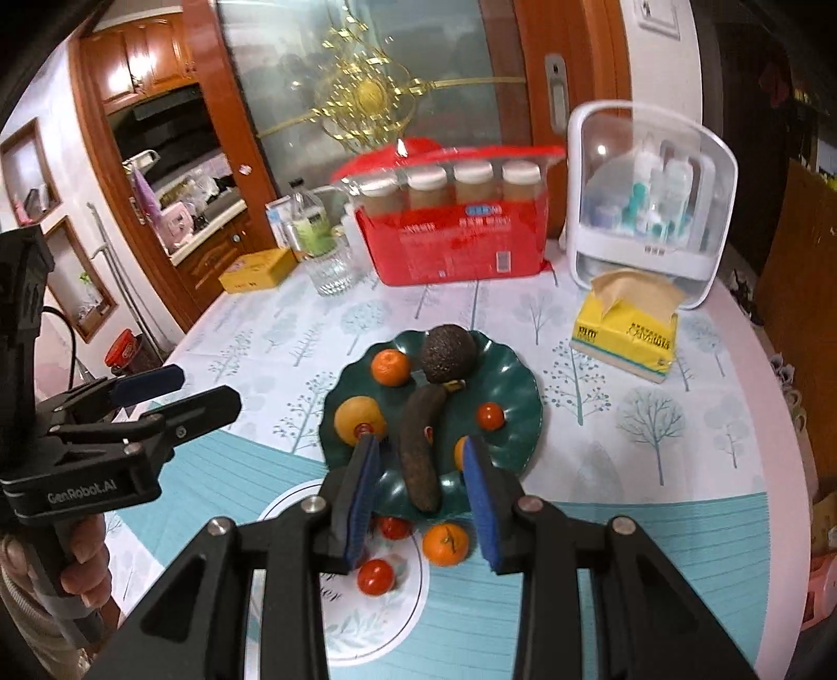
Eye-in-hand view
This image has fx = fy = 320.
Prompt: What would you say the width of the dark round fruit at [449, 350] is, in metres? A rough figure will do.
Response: 0.06 metres

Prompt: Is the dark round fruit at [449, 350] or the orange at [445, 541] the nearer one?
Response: The orange

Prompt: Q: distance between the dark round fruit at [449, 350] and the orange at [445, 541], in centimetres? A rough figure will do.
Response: 20 centimetres

